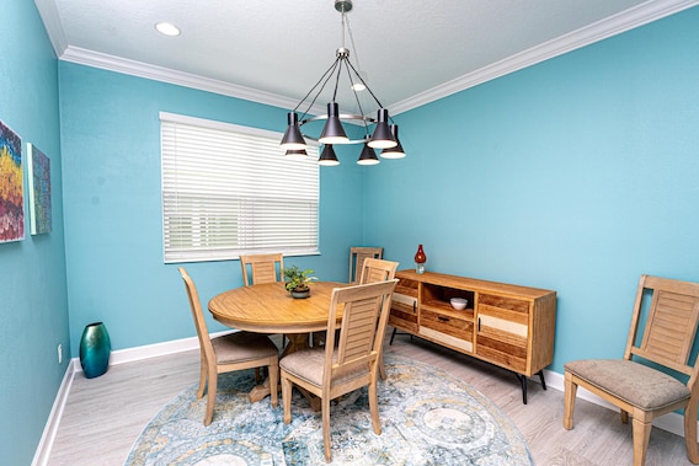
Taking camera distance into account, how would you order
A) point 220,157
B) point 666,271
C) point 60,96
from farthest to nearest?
point 220,157
point 60,96
point 666,271

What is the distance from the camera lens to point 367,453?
186cm

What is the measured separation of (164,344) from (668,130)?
14.7 feet

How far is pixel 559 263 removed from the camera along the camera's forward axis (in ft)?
8.87

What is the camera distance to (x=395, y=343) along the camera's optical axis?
367cm

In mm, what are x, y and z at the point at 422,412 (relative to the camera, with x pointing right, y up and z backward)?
(520, -1287, -2286)

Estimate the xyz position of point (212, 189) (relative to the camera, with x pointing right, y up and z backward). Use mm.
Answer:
(-1493, 461, -3532)

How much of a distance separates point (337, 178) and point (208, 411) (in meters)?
3.18

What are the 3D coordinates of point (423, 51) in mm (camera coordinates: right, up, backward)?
(632, 1548, -2843)

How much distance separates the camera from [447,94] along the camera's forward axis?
3.60 metres

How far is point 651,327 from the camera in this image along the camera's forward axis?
211 cm

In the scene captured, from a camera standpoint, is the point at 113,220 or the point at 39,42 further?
the point at 113,220

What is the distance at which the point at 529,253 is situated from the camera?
2.90 m

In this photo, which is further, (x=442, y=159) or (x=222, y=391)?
(x=442, y=159)

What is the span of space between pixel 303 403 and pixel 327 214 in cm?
254

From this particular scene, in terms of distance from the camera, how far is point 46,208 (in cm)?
214

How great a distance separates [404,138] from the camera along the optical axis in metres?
4.16

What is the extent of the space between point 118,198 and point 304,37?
221cm

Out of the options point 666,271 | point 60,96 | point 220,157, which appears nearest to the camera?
point 666,271

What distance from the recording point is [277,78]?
3358 mm

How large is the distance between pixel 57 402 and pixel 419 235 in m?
3.57

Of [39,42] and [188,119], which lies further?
[188,119]

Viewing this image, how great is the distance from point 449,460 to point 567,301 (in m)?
1.63
